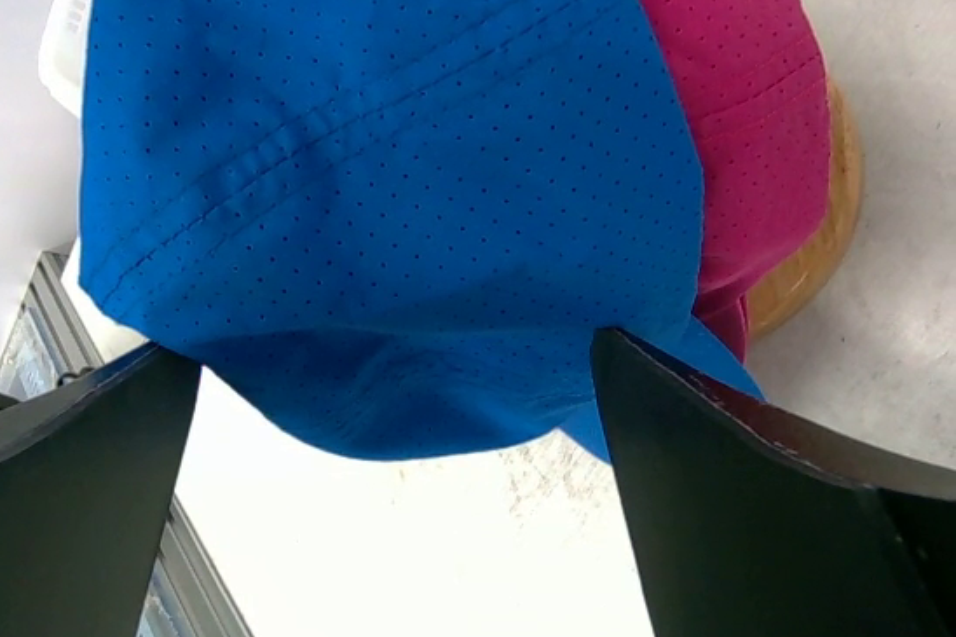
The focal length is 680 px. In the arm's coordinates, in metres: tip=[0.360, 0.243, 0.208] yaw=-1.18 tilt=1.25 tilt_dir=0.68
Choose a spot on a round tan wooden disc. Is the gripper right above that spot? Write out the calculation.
Round tan wooden disc: pixel (791, 285)
Going straight down, the gripper lands at: (393, 347)
Gap right in the picture: about 0.046 m
Gap up in the picture: about 0.037 m
Picture right, in the arm's axes = (cos(yaw), sin(yaw)) = (cos(-1.18), sin(-1.18)) = (0.381, -0.925)
Picture up, in the arm's axes = (-sin(yaw), cos(yaw)) = (0.925, 0.381)
Move = gap right * picture right + gap up * picture up = 0.046 * (0.381, -0.925) + 0.037 * (0.925, 0.381) = (0.052, -0.028) m
Goal = tip + move = (0.360, 0.243) + (0.052, -0.028) = (0.412, 0.215) m
Distance to move = sqrt(0.052^2 + (-0.028)^2) = 0.059 m
Lined up (within 0.02 m)? 0.059 >= 0.02, so no
